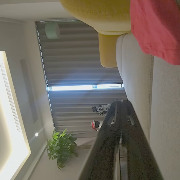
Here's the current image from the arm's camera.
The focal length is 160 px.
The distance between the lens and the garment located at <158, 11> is 0.15 meters.
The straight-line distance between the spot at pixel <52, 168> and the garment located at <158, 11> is 4.00 meters.
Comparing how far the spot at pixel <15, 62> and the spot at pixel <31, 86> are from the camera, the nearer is the spot at pixel <15, 62>.
